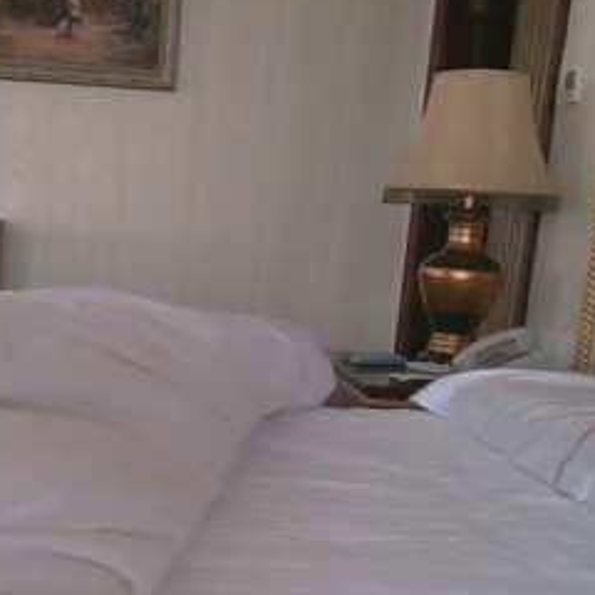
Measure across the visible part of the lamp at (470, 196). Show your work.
Actual size ≈ 58.0 cm
Opposite edges: (441, 72), (495, 298)
Apparent size = √((495 − 441)² + (298 − 72)²) = 232 px
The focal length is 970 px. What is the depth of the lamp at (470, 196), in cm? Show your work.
Distance from the camera = focal length × actual size ÷ apparent size = 970 × 58.0 ÷ 232 = 242.5 cm
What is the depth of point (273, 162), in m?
3.665
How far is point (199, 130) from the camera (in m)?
3.633
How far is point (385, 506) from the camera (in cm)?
123.4
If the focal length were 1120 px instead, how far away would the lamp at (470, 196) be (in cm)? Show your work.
Distance from the camera = focal length × actual size ÷ apparent size = 1120 × 58.0 ÷ 232 = 280.0 cm
